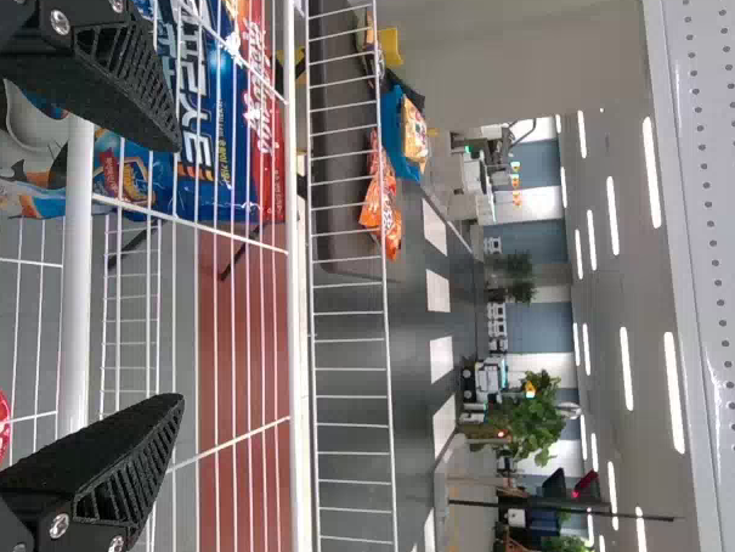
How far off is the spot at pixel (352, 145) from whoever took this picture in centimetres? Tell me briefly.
124.5 cm.
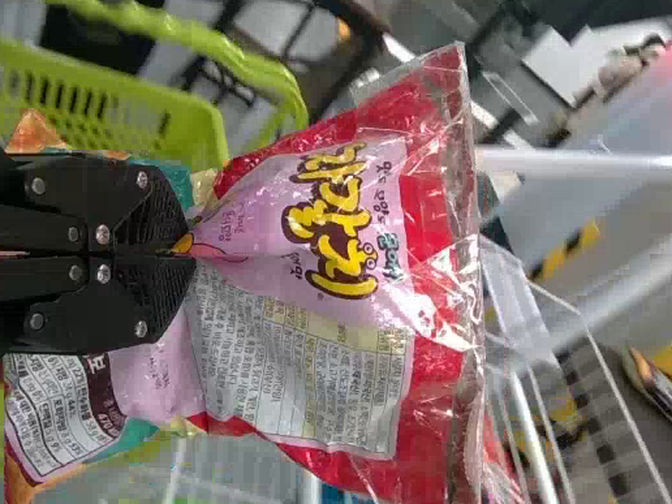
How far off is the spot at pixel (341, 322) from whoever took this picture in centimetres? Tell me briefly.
15.8 cm.
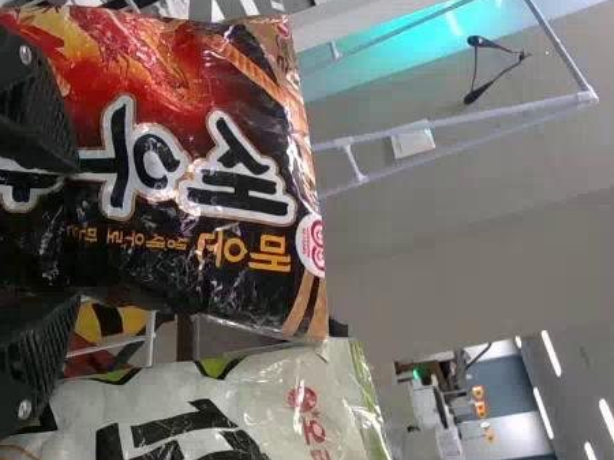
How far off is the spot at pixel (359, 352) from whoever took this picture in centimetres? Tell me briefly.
21.3 cm.
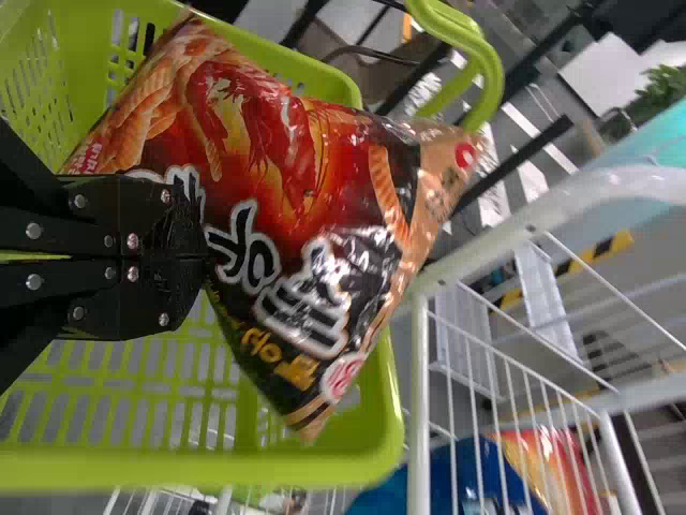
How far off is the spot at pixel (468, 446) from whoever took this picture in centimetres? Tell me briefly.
36.2 cm.
